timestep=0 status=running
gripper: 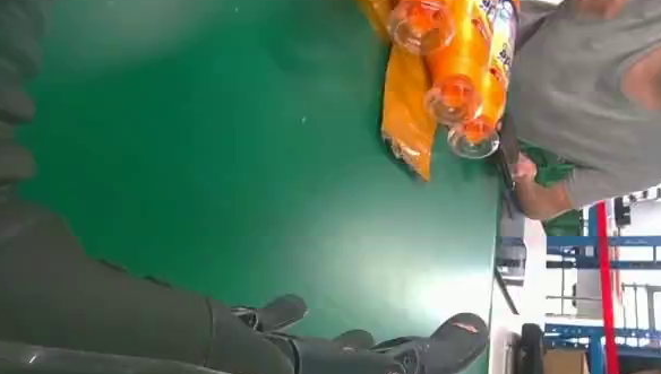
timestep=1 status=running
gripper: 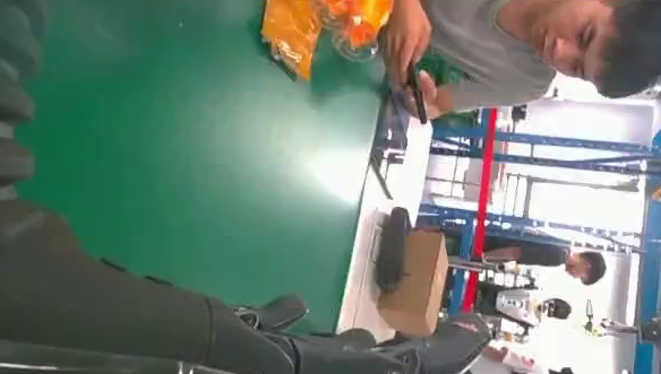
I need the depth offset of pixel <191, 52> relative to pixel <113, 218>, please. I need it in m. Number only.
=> 0.062
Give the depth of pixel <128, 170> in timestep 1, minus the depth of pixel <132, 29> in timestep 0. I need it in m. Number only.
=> 0.128
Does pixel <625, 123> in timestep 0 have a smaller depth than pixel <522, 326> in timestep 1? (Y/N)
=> Y
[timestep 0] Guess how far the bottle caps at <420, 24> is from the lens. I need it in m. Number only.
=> 0.471
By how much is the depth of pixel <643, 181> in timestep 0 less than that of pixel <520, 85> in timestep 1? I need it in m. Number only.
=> 0.173
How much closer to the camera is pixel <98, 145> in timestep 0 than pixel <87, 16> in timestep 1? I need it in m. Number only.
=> 0.099
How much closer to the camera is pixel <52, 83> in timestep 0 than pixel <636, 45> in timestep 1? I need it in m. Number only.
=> 0.529
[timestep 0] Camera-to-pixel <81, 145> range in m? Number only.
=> 0.219
